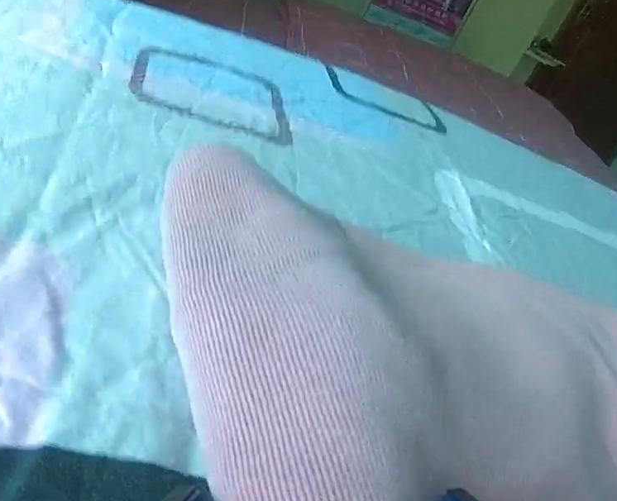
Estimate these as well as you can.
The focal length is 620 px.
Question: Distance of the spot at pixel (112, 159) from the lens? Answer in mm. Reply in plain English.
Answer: Somewhere near 284 mm.

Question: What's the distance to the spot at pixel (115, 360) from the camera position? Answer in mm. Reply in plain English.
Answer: Close to 191 mm.

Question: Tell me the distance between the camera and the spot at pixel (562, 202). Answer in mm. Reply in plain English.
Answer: Depth: 512 mm.

